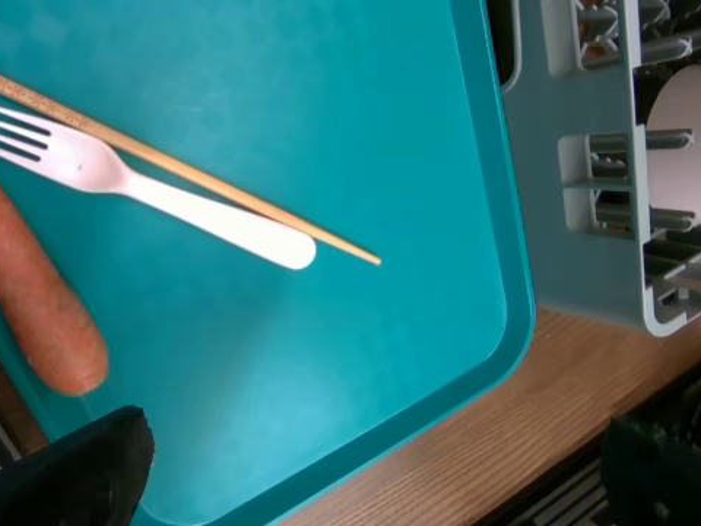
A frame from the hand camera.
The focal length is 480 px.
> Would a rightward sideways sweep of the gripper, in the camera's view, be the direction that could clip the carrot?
No
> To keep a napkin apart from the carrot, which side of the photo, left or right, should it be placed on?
Right
